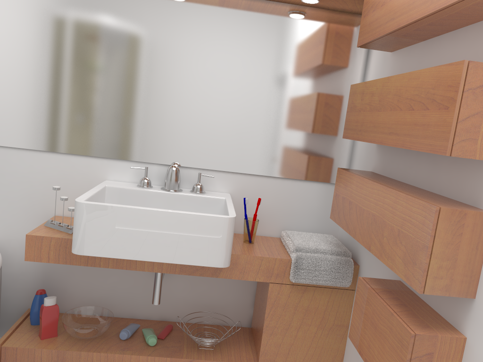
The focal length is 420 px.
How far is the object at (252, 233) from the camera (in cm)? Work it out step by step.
Opposite edges: (251, 217), (247, 243)
Actual size ≈ 13.3 cm
Size in pixels = √((251 − 247)² + (243 − 217)²) = 26 px
Depth = focal length × actual size / size in pixels = 420 × 13.3 / 26 = 214.8 cm
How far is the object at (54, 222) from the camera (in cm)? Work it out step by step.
Opposite edges: (59, 186), (50, 227)
Actual size ≈ 19.8 cm
Size in pixels = √((59 − 50)² + (227 − 186)²) = 42 px
Depth = focal length × actual size / size in pixels = 420 × 19.8 / 42 = 198.0 cm
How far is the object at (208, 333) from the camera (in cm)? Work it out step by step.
Opposite edges: (176, 321), (241, 328)
Actual size ≈ 33.0 cm
Size in pixels = √((241 − 176)² + (328 − 321)²) = 65 px
Depth = focal length × actual size / size in pixels = 420 × 33.0 / 65 = 213.2 cm
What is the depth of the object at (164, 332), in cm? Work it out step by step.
Opposite edges: (171, 324), (158, 338)
Actual size ≈ 10.0 cm
Size in pixels = √((171 − 158)² + (338 − 324)²) = 19 px
Depth = focal length × actual size / size in pixels = 420 × 10.0 / 19 = 221.1 cm
